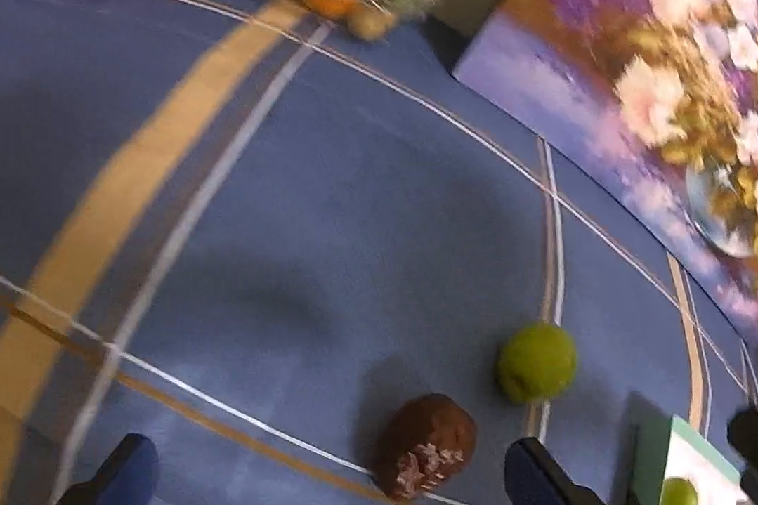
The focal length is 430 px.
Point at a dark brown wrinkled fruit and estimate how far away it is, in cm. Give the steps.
Position in the image: (428, 437)
Edges: (373, 477), (468, 414)
Span in pixels = sqrt((468 - 373)**2 + (477 - 414)**2) = 114 px
Real span ~ 4.3 cm
Distance from the camera = focal length * real span / span in pixels = 430 * 4.3 / 114 = 16.2 cm
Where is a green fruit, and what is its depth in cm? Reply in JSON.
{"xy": [538, 358], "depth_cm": 17.8}
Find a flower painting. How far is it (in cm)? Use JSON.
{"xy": [655, 63], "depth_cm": 22.3}
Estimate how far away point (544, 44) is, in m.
0.249
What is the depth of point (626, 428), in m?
0.225
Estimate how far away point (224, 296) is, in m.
0.164
